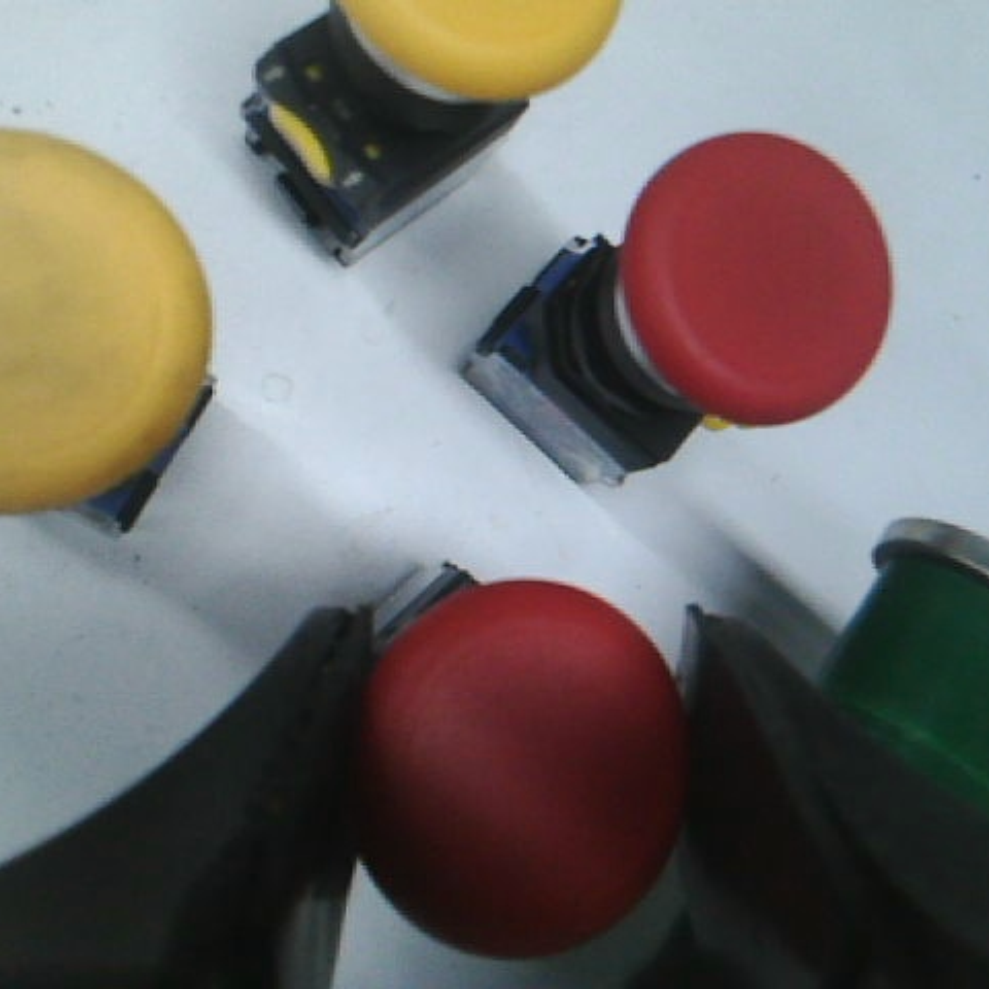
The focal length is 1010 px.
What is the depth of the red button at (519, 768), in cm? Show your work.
Actual span: about 3.6 cm
Edges: (352, 745), (682, 792)
Apparent span = sqrt((682 - 352)^2 + (792 - 745)^2) = 333 px
Depth = focal length * actual span / apparent span = 1010 * 3.6 / 333 = 10.9 cm
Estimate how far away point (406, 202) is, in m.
0.16
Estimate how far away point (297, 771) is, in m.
0.09
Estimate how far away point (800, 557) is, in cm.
21.5
